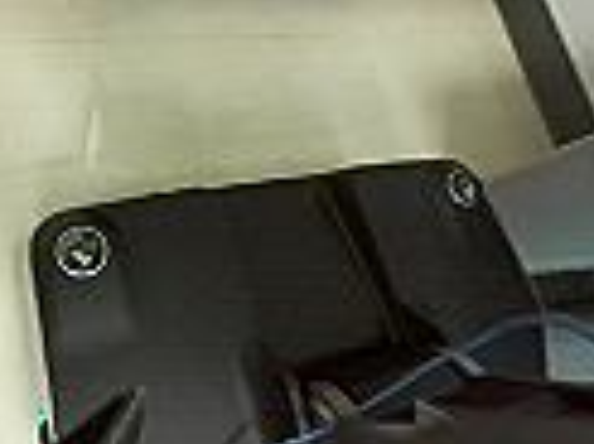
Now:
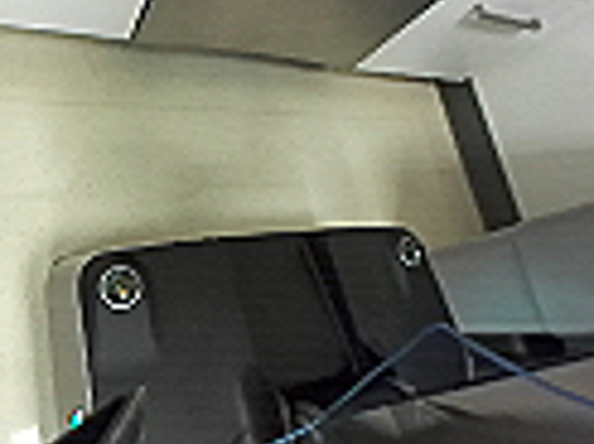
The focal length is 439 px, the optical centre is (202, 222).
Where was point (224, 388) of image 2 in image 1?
[220, 369]
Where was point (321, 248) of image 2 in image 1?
[346, 191]
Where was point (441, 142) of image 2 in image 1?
[498, 55]
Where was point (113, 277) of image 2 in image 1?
[70, 239]
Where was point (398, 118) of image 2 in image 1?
[445, 31]
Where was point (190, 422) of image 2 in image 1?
[179, 412]
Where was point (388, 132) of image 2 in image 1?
[434, 49]
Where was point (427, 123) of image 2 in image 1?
[482, 34]
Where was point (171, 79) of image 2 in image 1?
[163, 6]
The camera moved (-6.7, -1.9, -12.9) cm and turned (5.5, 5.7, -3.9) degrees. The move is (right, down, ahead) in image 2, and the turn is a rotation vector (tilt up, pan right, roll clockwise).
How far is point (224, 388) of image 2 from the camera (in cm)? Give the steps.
In image 1: (220, 369)
Lens distortion: small
Without the rotation = (220, 369) rotated by (-5.5, -5.7, 3.9) degrees = (164, 417)
Disparity in x = 164 − 224 = -60 px
Pixels from centre = 164 − 202 = -38 px
Depth = (focal length × move right − pixels from centre × move ahead) / disparity = (439 × (-6.7) − (-38) × (-12.9)) / (-60) = (-2941.3 − 490.2) / (-60) = -3431.5 / (-60) = 57.2 cm
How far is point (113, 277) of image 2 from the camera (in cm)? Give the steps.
In image 1: (70, 239)
Lens distortion: small
Without the rotation = (70, 239) rotated by (-5.5, -5.7, 3.9) degrees = (17, 272)
Disparity in x = 17 − 113 = -96 px
Pixels from centre = 17 − 202 = -185 px
Depth = (focal length × move right − pixels from centre × move ahead) / disparity = (439 × (-6.7) − (-185) × (-12.9)) / (-96) = (-2941.3 − 2386.5) / (-96) = -5327.8 / (-96) = 55.5 cm
